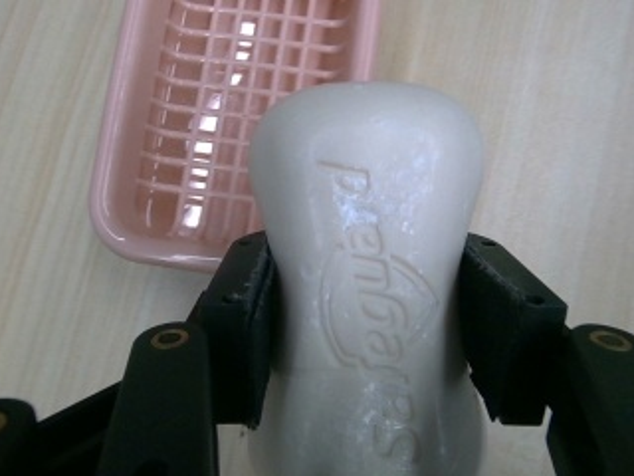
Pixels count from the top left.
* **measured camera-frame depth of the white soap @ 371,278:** 7 cm.
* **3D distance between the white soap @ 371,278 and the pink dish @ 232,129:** 10 cm.
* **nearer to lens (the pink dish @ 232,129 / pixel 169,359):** Pixel 169,359.
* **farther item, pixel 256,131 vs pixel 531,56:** Pixel 531,56.
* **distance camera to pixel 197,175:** 16 cm.
